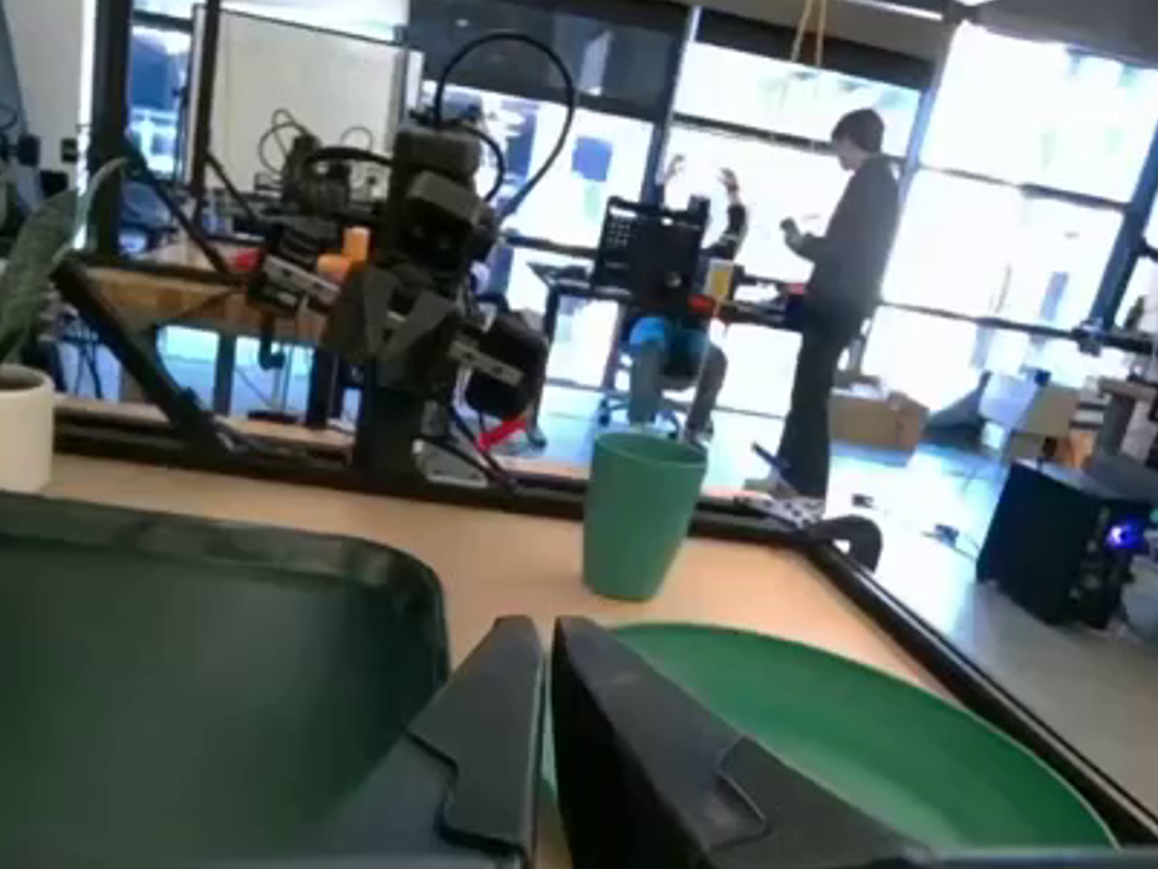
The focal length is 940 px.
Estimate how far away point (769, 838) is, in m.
0.060
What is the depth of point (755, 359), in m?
4.954
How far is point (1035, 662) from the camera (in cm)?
297.4
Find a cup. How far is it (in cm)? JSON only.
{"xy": [648, 469], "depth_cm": 61.0}
